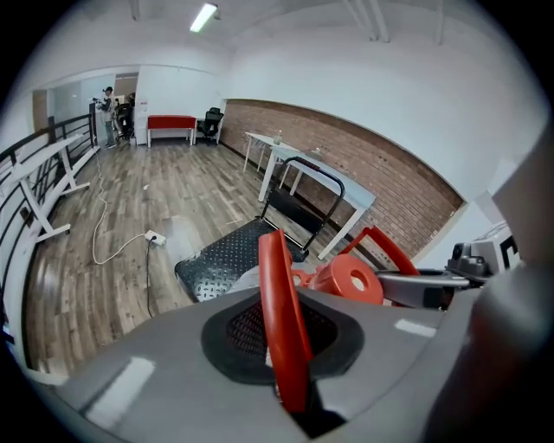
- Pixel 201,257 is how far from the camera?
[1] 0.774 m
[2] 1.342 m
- [1] 0.774 m
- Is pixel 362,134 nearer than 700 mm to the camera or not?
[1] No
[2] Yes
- [1] No
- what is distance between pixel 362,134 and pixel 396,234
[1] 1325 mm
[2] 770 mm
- [1] 1325 mm
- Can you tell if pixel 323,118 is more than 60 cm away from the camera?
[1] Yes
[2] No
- [1] Yes
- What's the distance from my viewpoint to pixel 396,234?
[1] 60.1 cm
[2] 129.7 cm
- [2] 129.7 cm
